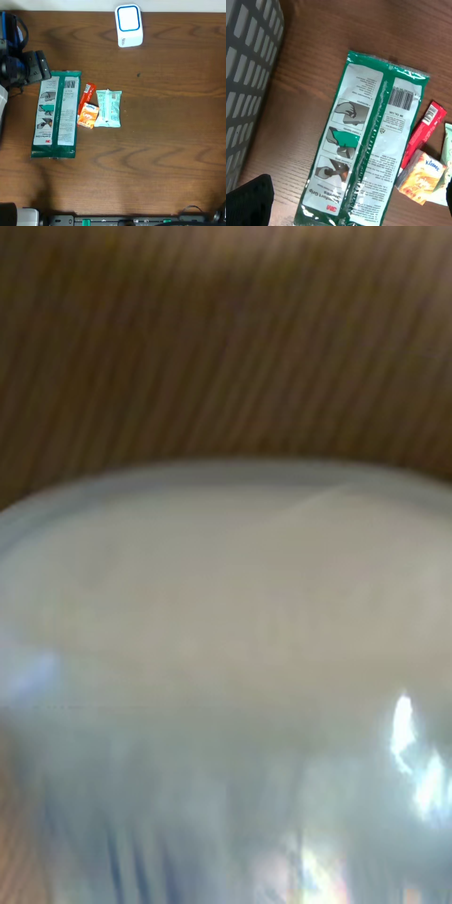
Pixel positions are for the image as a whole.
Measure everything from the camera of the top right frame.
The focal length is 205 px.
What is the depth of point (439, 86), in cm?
35.4
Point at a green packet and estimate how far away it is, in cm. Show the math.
Pixel: (367, 138)
Edge pixels: (321, 136), (400, 162)
Apparent span = √((400 − 321)² + (162 − 136)²) = 83 px
Real span ≈ 13.2 cm
Depth = focal length × real span ÷ apparent span = 205 × 13.2 ÷ 83 = 32.6 cm
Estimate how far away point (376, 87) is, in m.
0.327
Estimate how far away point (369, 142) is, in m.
0.322
